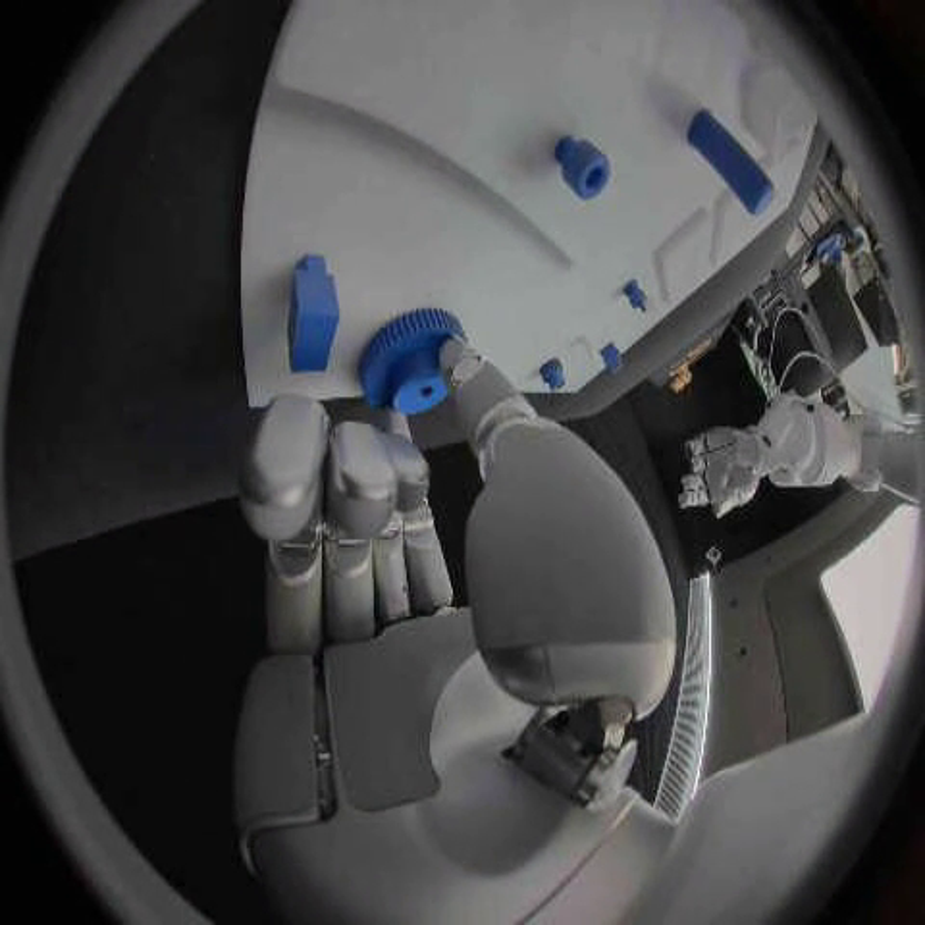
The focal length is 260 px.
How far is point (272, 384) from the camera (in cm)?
10.6
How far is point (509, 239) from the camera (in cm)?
9.6
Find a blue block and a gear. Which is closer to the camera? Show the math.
Blue block: pixel (313, 315), depth ≈ 6.2 cm
Gear: pixel (407, 359), depth ≈ 11.7 cm
Compare the depths: 6.2 < 11.7
Closer to the camera: blue block
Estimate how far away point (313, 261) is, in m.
0.068
